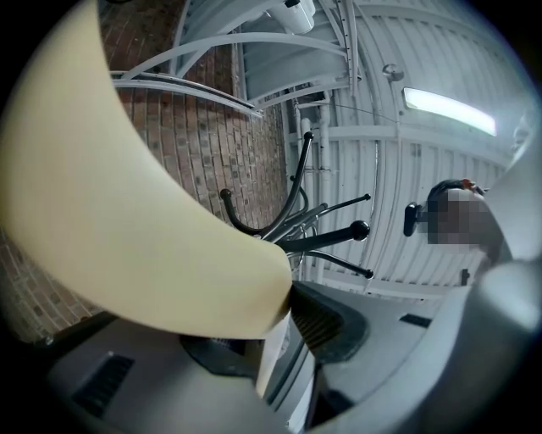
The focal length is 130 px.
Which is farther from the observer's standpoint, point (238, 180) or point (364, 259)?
point (364, 259)

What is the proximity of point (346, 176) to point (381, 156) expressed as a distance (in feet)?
1.522

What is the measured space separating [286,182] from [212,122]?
37.35 inches

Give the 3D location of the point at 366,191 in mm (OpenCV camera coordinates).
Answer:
(1109, -324, 1300)

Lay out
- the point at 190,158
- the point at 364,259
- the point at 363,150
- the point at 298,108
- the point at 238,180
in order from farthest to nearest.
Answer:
1. the point at 364,259
2. the point at 363,150
3. the point at 298,108
4. the point at 238,180
5. the point at 190,158

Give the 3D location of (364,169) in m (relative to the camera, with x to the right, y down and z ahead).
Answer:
(1.055, -0.556, 1.231)

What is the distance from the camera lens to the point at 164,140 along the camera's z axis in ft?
1.246

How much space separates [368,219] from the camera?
54.53 inches

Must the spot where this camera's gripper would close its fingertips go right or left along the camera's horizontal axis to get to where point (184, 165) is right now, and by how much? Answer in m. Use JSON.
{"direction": "left", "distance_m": 0.394}

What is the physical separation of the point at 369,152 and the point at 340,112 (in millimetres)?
568

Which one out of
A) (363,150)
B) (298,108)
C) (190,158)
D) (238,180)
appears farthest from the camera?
(363,150)

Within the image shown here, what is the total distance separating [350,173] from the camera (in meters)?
1.329

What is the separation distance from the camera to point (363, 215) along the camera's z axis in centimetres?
140.7

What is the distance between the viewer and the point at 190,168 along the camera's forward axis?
502 mm

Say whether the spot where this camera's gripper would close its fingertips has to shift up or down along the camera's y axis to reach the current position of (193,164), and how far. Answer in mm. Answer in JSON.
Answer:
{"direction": "up", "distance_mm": 301}

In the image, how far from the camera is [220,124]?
58.9 cm

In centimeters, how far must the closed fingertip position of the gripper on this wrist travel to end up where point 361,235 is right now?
9.1

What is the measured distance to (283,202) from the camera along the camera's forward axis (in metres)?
1.332

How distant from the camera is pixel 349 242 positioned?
1.609m

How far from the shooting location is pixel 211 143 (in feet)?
1.865

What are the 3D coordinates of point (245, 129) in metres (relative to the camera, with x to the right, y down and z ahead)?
(-0.181, -0.600, 0.751)

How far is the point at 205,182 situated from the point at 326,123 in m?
1.130

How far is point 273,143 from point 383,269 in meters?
2.152

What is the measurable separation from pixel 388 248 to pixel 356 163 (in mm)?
1188

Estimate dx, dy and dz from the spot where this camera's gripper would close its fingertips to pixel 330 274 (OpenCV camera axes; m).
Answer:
(0.907, 0.819, 1.707)

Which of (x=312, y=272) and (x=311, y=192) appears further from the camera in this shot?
(x=312, y=272)
